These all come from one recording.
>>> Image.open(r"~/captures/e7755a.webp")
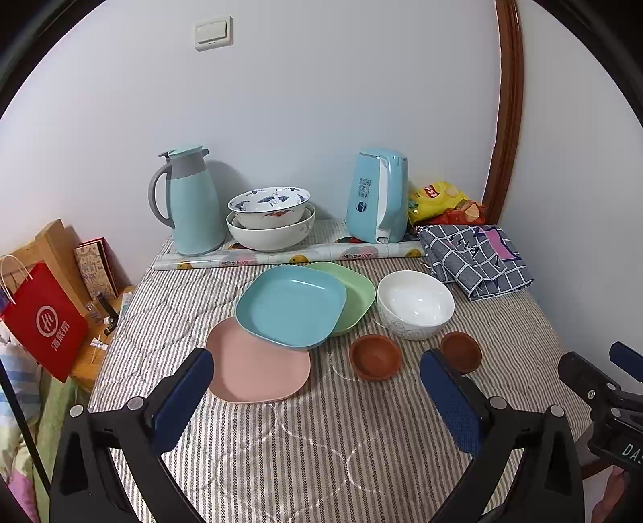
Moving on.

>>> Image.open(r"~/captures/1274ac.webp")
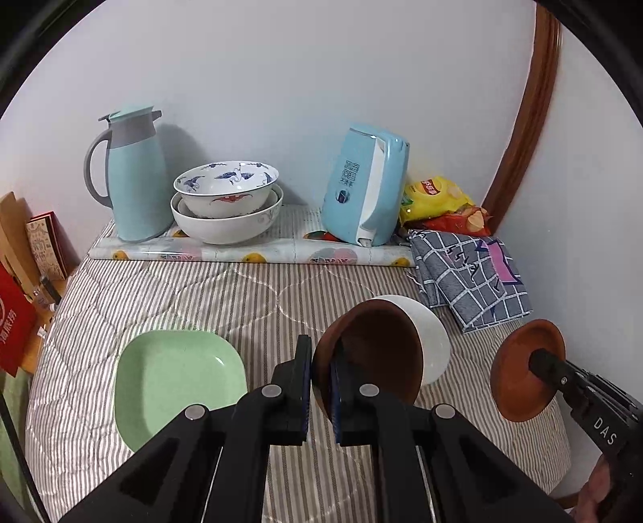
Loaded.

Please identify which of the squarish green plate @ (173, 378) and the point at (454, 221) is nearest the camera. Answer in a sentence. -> The squarish green plate @ (173, 378) is nearer the lens.
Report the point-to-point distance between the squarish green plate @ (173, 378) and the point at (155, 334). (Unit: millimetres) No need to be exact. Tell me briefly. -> Estimated: 52 mm.
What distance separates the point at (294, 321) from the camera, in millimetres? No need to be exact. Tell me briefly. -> 322 mm or so.
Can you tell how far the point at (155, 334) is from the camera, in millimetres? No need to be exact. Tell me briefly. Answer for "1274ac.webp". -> Depth: 220 mm.
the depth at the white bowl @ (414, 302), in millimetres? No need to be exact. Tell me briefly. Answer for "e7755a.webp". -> Approximately 393 mm.
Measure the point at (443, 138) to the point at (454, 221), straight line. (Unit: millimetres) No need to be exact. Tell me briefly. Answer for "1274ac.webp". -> Around 203 mm.
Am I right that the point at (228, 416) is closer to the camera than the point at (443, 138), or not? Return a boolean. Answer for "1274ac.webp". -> true
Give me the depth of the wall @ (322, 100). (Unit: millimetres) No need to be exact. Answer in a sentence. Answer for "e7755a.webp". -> Its depth is about 464 mm.
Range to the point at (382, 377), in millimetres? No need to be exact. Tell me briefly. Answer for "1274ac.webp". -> Around 130 mm.
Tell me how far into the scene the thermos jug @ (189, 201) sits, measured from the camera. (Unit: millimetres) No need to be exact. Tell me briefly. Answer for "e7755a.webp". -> Roughly 447 mm from the viewpoint.
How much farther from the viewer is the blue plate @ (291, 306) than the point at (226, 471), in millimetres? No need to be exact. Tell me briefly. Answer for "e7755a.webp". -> About 157 mm.
